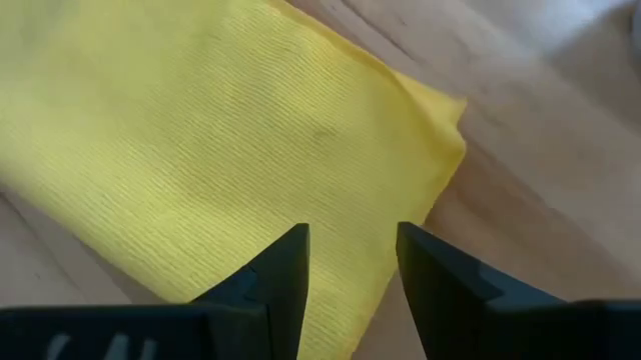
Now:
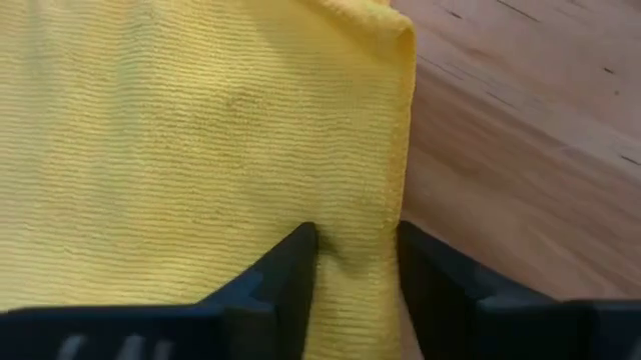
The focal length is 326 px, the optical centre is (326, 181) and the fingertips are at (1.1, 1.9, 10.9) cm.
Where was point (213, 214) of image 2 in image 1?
[267, 199]
